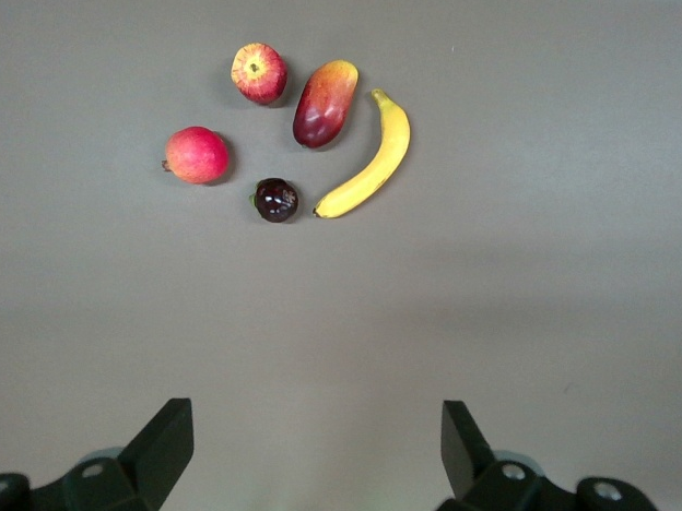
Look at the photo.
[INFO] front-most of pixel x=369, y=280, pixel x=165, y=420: Pixel x=165, y=420
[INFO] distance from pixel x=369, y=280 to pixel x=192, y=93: 36.8 centimetres
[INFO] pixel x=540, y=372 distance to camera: 64.0 centimetres
